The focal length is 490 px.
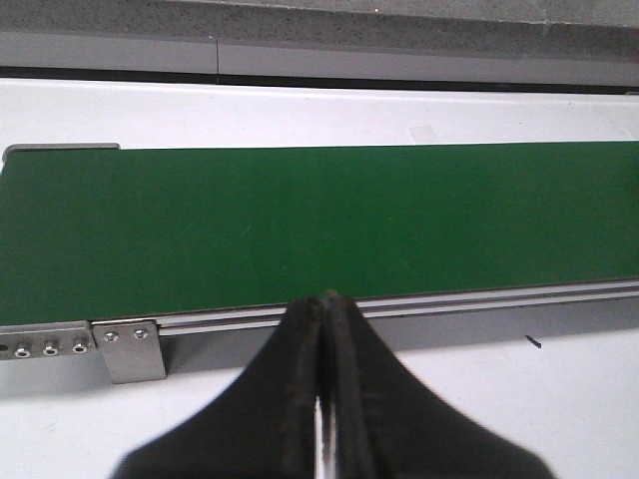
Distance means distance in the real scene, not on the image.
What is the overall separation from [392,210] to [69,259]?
21.9 cm

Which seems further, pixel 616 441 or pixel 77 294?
pixel 616 441

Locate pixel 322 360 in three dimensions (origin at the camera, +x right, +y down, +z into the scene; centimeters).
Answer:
(0.1, 3.0, 10.3)

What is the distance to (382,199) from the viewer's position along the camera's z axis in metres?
0.372

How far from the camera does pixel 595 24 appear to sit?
58.2 cm

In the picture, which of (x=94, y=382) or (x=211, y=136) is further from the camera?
(x=211, y=136)

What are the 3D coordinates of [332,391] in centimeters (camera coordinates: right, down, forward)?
(0.2, 3.1, 8.7)

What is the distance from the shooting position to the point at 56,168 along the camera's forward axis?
35.3 cm

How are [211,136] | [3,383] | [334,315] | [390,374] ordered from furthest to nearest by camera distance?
[211,136] > [3,383] > [334,315] > [390,374]

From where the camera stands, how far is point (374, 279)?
1.039 ft

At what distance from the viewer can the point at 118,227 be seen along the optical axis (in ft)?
1.060

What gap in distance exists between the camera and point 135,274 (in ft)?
0.978

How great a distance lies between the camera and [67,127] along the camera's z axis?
489 mm

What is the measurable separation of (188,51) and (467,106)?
33.7 centimetres

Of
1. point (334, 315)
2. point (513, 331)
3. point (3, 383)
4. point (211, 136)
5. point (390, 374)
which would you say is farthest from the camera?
point (211, 136)

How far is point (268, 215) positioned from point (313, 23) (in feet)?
0.916

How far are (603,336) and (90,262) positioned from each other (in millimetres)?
383

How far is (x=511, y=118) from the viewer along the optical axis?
1.971 feet

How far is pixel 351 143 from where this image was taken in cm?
52.8

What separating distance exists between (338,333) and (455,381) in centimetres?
28.7

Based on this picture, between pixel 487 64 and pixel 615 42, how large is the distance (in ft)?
0.493

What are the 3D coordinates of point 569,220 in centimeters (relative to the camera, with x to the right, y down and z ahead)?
(19.2, 0.2, 38.1)

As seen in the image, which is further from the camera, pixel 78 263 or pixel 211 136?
pixel 211 136
